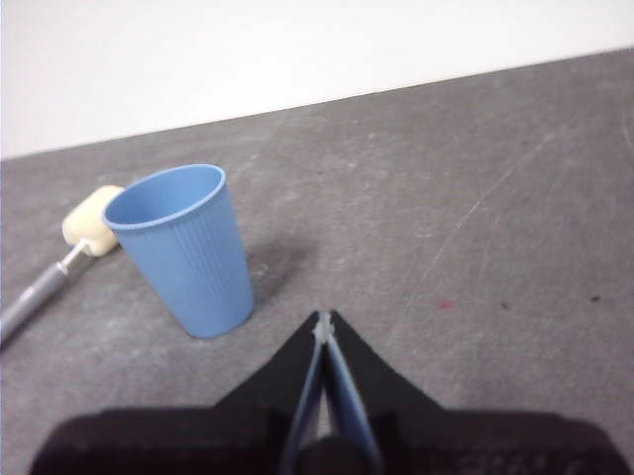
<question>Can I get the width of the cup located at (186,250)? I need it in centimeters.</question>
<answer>6.9 centimeters or so.</answer>
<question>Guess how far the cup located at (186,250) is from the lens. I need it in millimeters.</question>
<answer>Roughly 276 millimeters from the viewpoint.</answer>
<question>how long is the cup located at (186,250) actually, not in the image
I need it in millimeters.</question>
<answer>It comes to about 124 millimeters.</answer>
